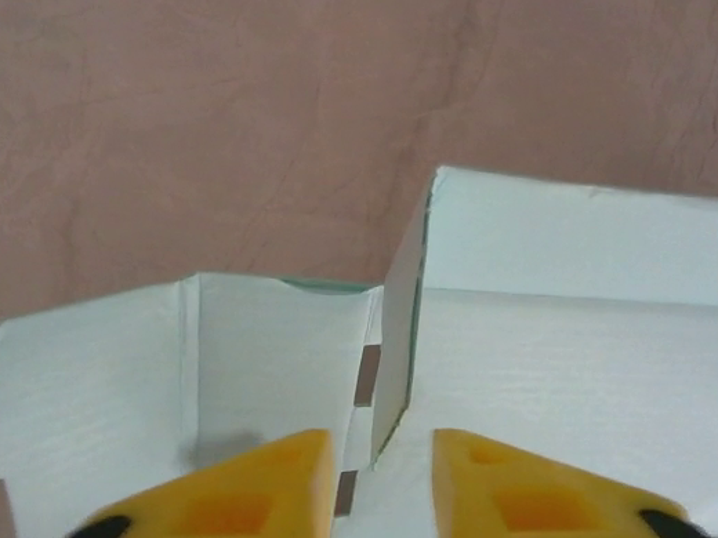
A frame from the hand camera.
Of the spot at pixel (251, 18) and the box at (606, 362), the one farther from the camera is the spot at pixel (251, 18).
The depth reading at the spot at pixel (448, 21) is 24.7 cm.
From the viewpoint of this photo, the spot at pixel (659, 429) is 16.2 cm away.
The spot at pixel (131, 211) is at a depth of 19.3 cm.
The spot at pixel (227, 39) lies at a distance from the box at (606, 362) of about 18.6 cm.
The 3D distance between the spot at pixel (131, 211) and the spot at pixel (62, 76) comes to 5.9 cm.
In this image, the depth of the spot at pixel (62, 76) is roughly 20.1 cm.
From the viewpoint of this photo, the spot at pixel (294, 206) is 20.7 cm away.
